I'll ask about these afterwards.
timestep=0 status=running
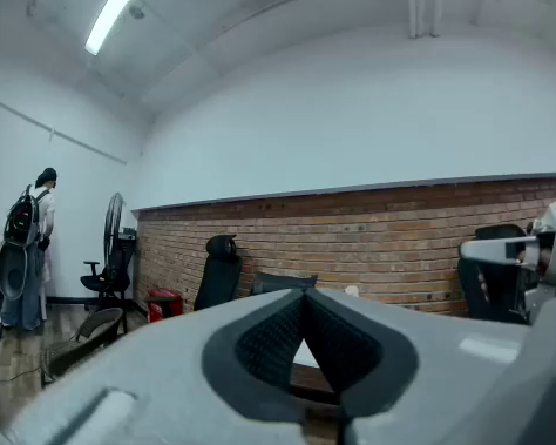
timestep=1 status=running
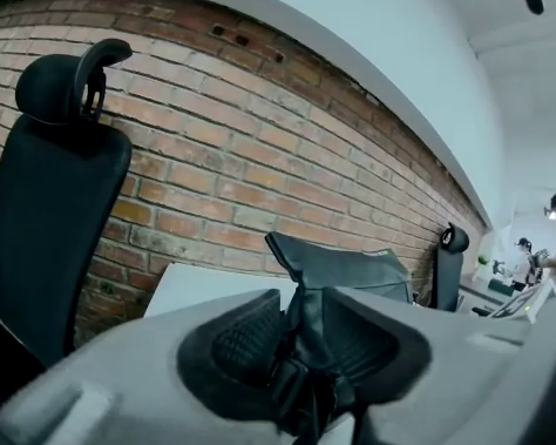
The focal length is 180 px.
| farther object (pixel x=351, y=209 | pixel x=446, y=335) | pixel x=351, y=209 |
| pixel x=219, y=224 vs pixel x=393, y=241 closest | pixel x=219, y=224 |
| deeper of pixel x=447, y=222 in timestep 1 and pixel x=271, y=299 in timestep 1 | pixel x=447, y=222 in timestep 1 |
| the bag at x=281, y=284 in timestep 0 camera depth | 0.81 metres |
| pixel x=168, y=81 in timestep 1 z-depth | 0.33 metres |
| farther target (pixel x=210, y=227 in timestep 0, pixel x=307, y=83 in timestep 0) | pixel x=210, y=227 in timestep 0 |
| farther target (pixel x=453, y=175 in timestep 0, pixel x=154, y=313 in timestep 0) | pixel x=154, y=313 in timestep 0 |
